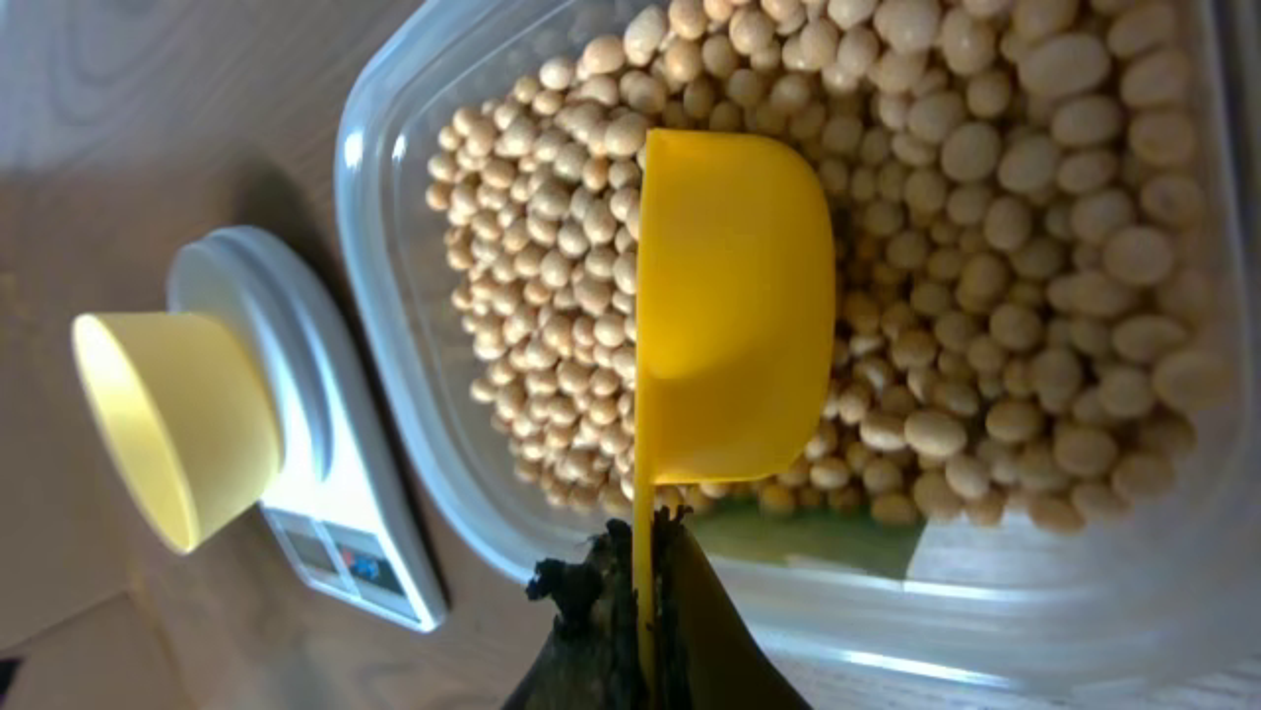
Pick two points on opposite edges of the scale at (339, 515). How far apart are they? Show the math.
Physical size: about 22.1 cm
Edges: (216, 231), (399, 624)
Size in pixels = sqrt((399 - 216)^2 + (624 - 231)^2) = 434 px
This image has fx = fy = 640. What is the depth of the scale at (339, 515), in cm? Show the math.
Depth = focal length * physical size / size in pixels = 640 * 22.1 / 434 = 32.6 cm
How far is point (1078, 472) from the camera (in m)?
0.084
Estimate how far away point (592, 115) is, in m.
0.124
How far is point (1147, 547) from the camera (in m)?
0.076
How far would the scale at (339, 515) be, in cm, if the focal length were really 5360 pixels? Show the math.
Depth = focal length * physical size / size in pixels = 5360 * 22.1 / 434 = 272.9 cm
